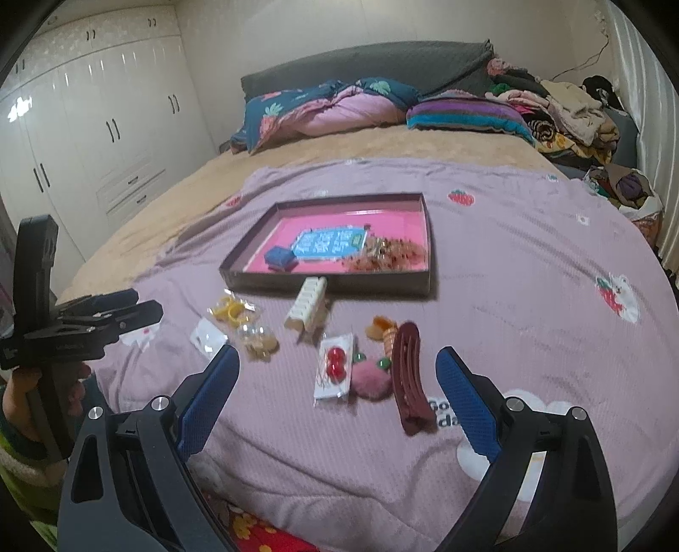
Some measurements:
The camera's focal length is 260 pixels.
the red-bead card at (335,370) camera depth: 22.9 cm
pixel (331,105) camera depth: 118.3 cm
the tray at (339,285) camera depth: 32.5 cm
